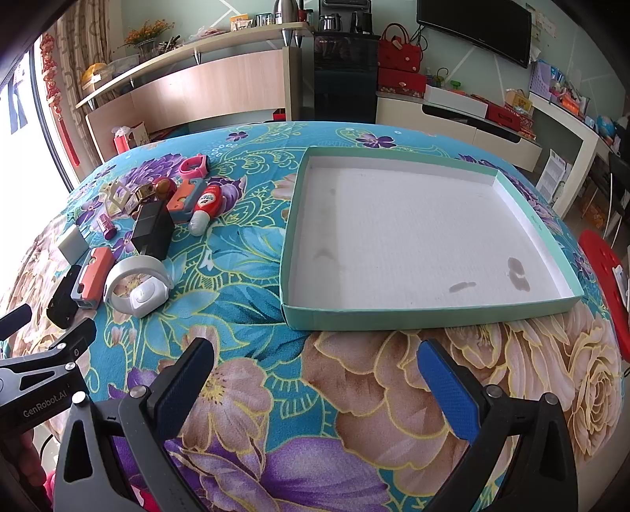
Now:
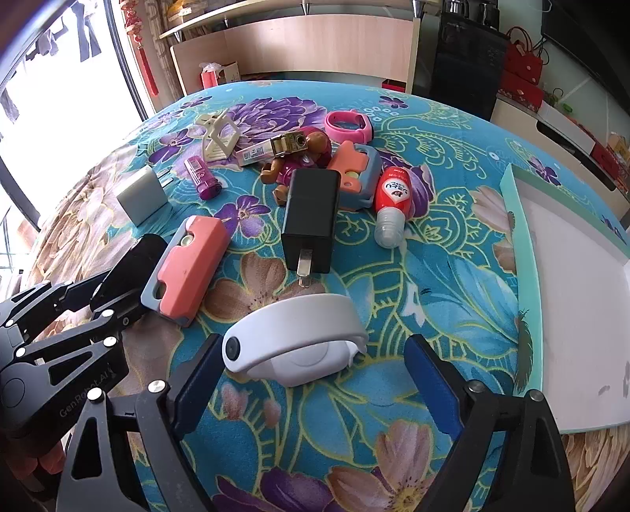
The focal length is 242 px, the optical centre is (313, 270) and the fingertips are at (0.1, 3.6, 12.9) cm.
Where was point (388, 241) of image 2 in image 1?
[195, 230]
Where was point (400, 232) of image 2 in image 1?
[204, 223]
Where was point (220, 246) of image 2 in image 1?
[110, 259]
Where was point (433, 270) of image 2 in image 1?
[225, 239]
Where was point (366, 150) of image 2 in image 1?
[196, 181]
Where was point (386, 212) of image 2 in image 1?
[194, 214]
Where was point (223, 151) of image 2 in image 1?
[119, 207]
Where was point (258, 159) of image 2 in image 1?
[134, 207]
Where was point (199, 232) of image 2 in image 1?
[98, 255]
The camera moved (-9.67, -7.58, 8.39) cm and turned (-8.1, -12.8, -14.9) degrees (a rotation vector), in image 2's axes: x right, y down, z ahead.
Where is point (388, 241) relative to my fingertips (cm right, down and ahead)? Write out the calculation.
Same point in image 1: (195, 230)
Lens distortion: too large to triangulate
Depth ≈ 14.3 cm
Right of the camera ≈ 4.6 cm
Down from the camera ≈ -1.8 cm
Offset = (right, down, depth) − fingertips = (4.6, -1.8, 14.3) − (0.1, 3.6, 12.9) = (4.5, -5.4, 1.4) cm
Would closing now pinch that exact spot? no
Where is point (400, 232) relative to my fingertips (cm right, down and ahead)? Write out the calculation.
Same point in image 1: (204, 223)
Lens distortion: too large to triangulate
Depth ≈ 14.2 cm
Right of the camera ≈ 5.4 cm
Down from the camera ≈ -2.4 cm
Offset = (right, down, depth) − fingertips = (5.4, -2.4, 14.2) − (0.1, 3.6, 12.9) = (5.3, -6.0, 1.3) cm
Would closing now pinch that exact spot? no
